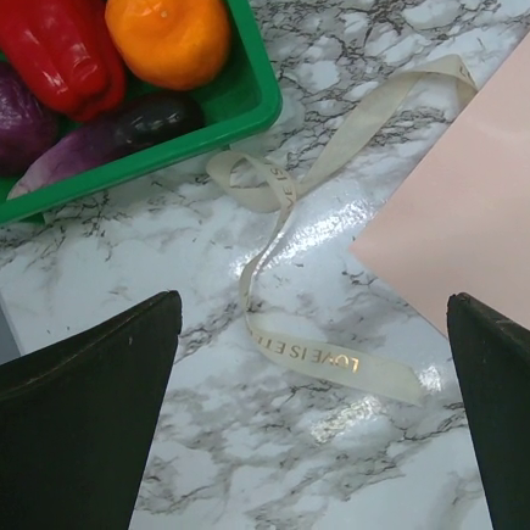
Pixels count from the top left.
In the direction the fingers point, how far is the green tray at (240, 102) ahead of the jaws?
Approx. 22.0 cm
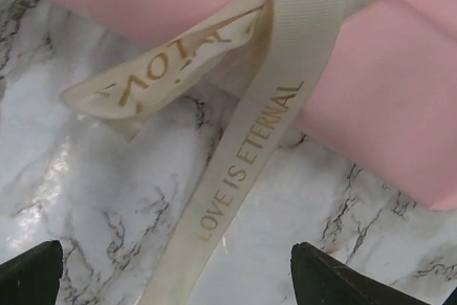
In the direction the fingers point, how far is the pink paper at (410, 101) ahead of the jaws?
Approx. 6.5 cm
